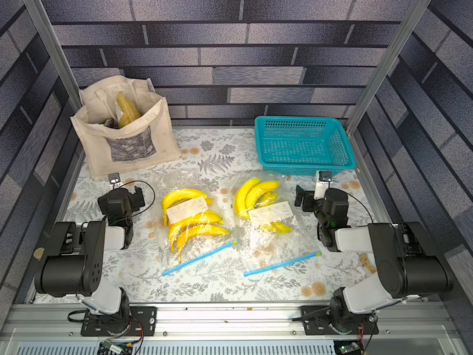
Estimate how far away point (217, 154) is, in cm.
114.3
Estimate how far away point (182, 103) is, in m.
1.171
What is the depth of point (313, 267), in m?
0.851
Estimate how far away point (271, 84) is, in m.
1.111
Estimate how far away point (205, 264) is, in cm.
85.8
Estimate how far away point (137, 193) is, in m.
0.904
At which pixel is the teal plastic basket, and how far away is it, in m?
(288, 146), 1.170 m
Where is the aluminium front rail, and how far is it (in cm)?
(238, 321), 77.2 cm
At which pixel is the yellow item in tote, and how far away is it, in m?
(130, 111), 0.957 m
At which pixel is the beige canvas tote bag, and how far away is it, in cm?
(126, 126), 84.6 cm
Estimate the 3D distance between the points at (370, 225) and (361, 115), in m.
0.809
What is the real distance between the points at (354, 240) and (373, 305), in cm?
13.1
